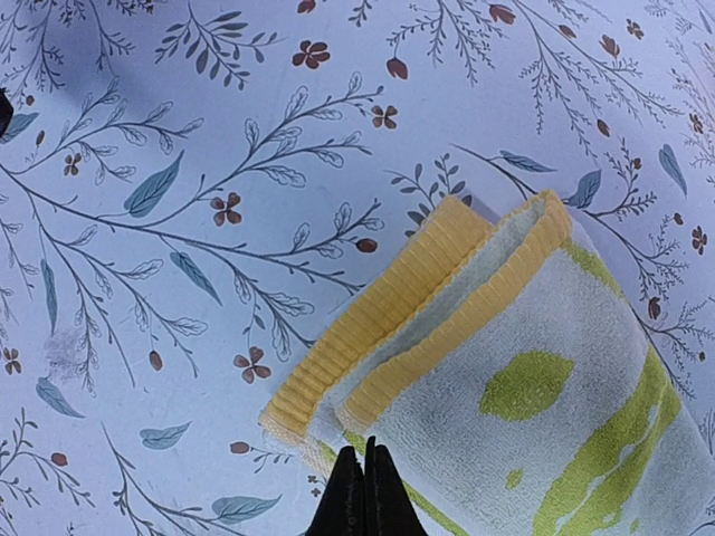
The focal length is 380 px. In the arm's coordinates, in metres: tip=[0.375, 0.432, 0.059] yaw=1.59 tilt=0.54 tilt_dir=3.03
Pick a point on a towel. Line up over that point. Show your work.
Towel: at (520, 399)
Where the gripper would land: (356, 424)
Gap right in the picture ≈ 0.062 m
Gap up in the picture ≈ 0.004 m
Picture right, in the arm's axes = (cos(yaw), sin(yaw)) = (cos(1.59), sin(1.59)) = (-0.019, 1.000)
Picture up, in the arm's axes = (-sin(yaw), cos(yaw)) = (-1.000, -0.019)
Move = gap right · picture right + gap up · picture up = 0.062 · (-0.019, 1.000) + 0.004 · (-1.000, -0.019) = (-0.005, 0.062) m
Goal = tip + move = (0.375, 0.432) + (-0.005, 0.062) = (0.370, 0.494) m
Length of the move = √((-0.005)² + 0.062²) = 0.062 m
Lined up before moving (within 0.02 m)? 0.062 ≥ 0.02, so no
